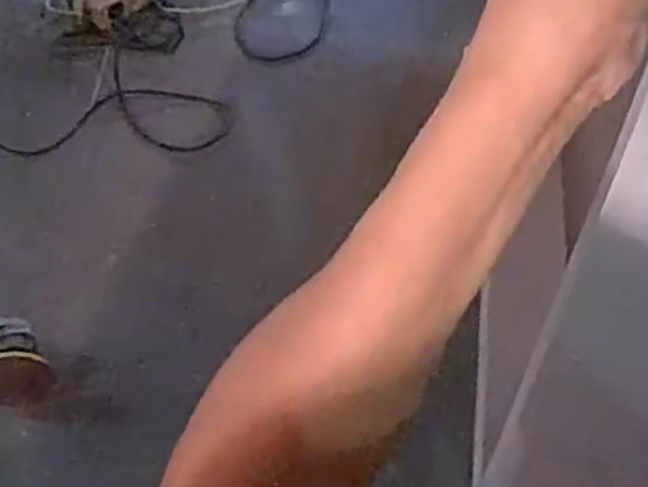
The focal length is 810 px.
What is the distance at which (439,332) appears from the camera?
13.51 inches

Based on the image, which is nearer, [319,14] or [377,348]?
[377,348]

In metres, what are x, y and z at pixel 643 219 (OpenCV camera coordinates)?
(0.146, -0.012, 0.388)

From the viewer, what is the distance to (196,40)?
144.1 cm

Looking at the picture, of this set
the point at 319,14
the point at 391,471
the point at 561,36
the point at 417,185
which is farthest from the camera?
the point at 319,14

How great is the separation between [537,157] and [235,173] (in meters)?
0.998

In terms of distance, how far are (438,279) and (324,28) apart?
1205 mm

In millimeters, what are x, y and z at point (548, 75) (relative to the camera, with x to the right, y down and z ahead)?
(78, -59, 290)

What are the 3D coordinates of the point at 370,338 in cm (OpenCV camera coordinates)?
(1.8, 3.8, 33.5)

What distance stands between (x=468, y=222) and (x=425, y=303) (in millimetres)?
38

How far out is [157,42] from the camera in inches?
55.96

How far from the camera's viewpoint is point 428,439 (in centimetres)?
90.0

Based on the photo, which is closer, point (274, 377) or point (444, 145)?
point (444, 145)

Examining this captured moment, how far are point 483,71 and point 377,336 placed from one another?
0.369 ft

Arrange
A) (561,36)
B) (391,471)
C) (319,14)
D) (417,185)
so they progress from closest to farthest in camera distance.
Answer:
(561,36) → (417,185) → (391,471) → (319,14)

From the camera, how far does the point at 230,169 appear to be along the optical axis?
1.287 metres

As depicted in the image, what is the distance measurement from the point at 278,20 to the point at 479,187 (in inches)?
48.81

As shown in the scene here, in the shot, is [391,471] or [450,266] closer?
[450,266]

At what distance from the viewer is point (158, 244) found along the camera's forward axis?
120.5 cm

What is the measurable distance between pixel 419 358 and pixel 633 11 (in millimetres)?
157

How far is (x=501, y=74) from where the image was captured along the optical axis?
0.961 feet

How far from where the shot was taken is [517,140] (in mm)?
305

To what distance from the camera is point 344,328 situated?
333 mm
